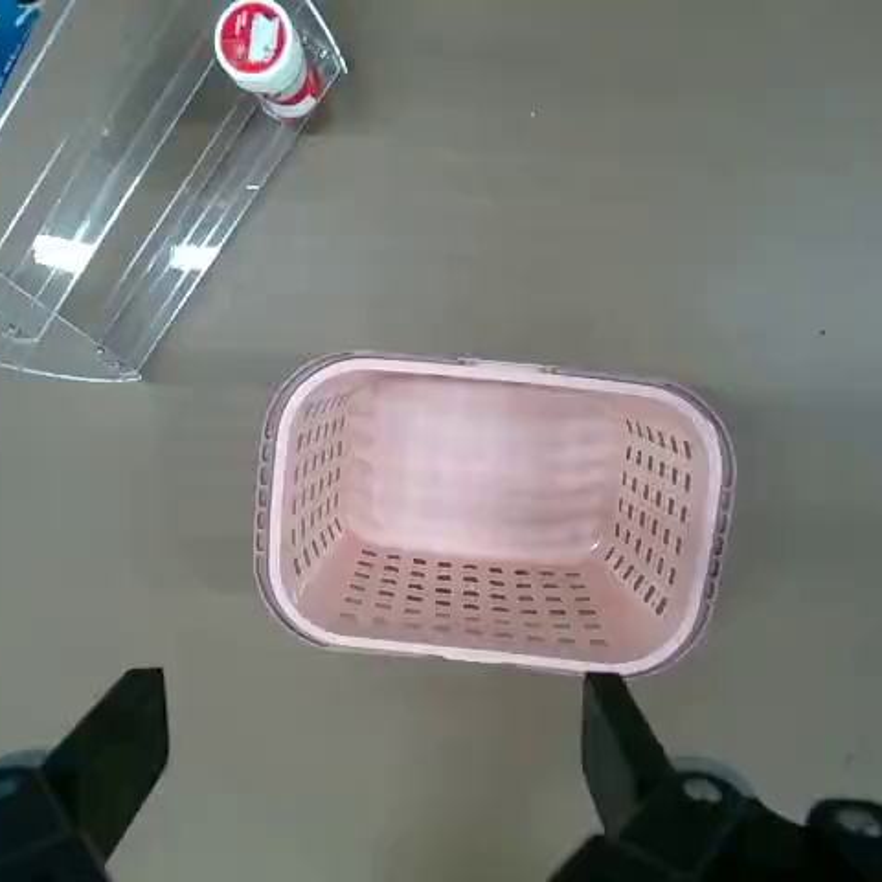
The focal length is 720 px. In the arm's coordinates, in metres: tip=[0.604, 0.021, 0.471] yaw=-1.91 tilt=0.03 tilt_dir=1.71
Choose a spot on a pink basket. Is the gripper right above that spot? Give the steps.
Pink basket: at (469, 599)
Where the gripper would land: (429, 434)
Gap right in the picture ≈ 0.033 m
Gap up in the picture ≈ -0.122 m
Picture right, in the arm's axes = (cos(yaw), sin(yaw)) = (cos(-1.91), sin(-1.91)) = (-0.333, -0.943)
Picture up, in the arm's axes = (-sin(yaw), cos(yaw)) = (0.943, -0.333)
Move = gap right × picture right + gap up × picture up = 0.033 × (-0.333, -0.943) + (-0.122) × (0.943, -0.333) = (-0.126, 0.010) m
New position = tip + move = (0.604, 0.021) + (-0.126, 0.010) = (0.478, 0.031) m
Length of the move = √((-0.126)² + 0.010²) = 0.126 m
Lined up (within 0.02 m)? 0.126 ≥ 0.02, so no
